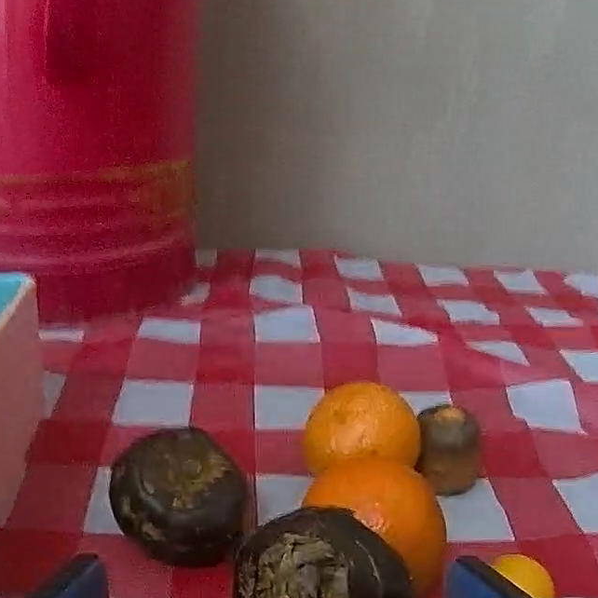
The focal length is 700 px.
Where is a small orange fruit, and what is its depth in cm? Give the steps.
Pixel: (358, 417)
Edges: (305, 430), (417, 421)
Apparent span = sqrt((417 - 305)^2 + (430 - 421)^2) = 112 px
Real span ≈ 3.6 cm
Depth = focal length * real span / apparent span = 700 * 3.6 / 112 = 22.5 cm
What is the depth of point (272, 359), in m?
0.308
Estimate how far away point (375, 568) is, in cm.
15.0
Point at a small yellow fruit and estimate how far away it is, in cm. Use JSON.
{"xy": [528, 564], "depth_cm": 18.0}
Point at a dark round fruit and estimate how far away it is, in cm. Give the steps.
Pixel: (176, 489)
Edges: (137, 541), (225, 453)
Apparent span = sqrt((225 - 137)^2 + (541 - 453)^2) = 124 px
Real span ≈ 3.7 cm
Depth = focal length * real span / apparent span = 700 * 3.7 / 124 = 20.9 cm
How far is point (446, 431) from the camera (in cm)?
23.0
